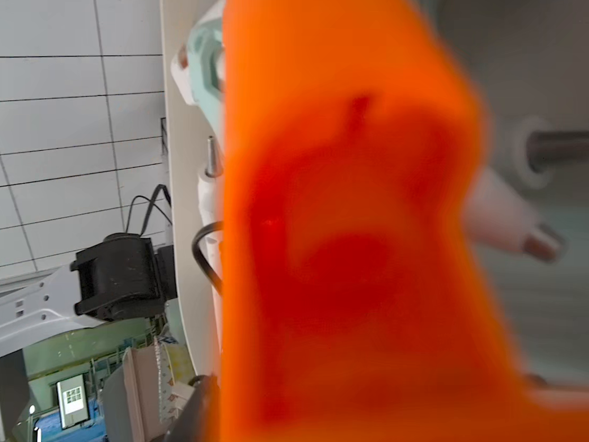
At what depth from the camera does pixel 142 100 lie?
58.6 cm

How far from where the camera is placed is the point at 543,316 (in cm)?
12.1

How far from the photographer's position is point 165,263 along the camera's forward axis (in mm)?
365

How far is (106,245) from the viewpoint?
1.164 ft

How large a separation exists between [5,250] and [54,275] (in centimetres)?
38.5

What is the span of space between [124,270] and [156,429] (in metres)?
0.98

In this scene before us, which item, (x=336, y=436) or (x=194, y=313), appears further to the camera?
(x=194, y=313)

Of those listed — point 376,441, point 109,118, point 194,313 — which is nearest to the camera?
point 376,441

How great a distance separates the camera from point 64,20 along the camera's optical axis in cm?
46.7

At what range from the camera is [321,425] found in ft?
0.18

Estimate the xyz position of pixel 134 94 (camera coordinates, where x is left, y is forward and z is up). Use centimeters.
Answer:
(27.2, 57.3, 20.1)

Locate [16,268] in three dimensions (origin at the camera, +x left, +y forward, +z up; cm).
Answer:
(53.3, 65.2, -8.4)

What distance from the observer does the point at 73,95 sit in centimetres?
52.9

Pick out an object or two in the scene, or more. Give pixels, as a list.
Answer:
- blurred orange gun (354, 206)

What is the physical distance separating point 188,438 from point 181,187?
0.622 feet

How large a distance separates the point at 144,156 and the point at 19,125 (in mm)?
197

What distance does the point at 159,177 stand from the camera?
27.18 inches
